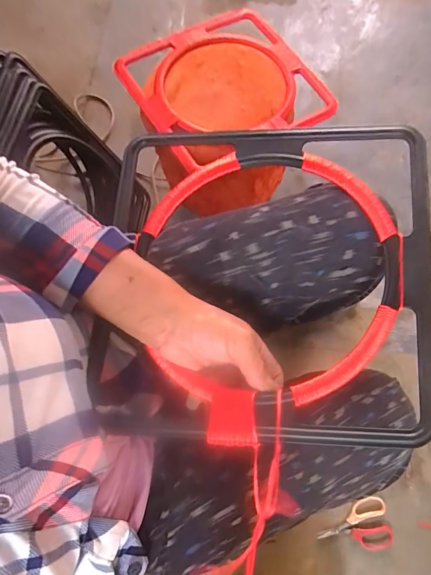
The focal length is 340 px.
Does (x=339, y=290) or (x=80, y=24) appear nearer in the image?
(x=339, y=290)

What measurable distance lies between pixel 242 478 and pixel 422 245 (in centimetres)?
28.8

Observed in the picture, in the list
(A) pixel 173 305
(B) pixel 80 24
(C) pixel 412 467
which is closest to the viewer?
(A) pixel 173 305

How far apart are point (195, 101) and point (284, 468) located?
2.357ft

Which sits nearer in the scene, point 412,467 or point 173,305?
point 173,305

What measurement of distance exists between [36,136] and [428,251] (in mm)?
752

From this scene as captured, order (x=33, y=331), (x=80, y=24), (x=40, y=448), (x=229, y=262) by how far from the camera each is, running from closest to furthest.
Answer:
(x=40, y=448)
(x=33, y=331)
(x=229, y=262)
(x=80, y=24)

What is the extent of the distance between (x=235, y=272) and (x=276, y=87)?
546 millimetres

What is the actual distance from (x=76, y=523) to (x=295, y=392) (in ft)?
0.633

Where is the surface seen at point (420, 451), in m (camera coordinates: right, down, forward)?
(0.434, 0.348, 0.618)

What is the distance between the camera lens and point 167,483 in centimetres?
30.8

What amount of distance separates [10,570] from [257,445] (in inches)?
7.07

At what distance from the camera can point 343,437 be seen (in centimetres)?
27.2

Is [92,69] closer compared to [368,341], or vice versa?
[368,341]

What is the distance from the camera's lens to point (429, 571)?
53.2 cm

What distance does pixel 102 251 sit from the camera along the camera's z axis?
0.325m

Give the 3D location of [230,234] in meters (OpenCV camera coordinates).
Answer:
(0.020, -0.049, 0.360)

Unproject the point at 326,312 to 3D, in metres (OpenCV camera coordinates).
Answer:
(0.142, 0.034, 0.411)

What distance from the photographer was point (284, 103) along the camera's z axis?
0.725 metres

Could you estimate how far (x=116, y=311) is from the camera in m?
0.329

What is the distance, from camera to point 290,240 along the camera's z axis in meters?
0.345

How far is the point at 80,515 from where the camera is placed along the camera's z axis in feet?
0.791

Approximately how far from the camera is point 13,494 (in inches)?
8.32
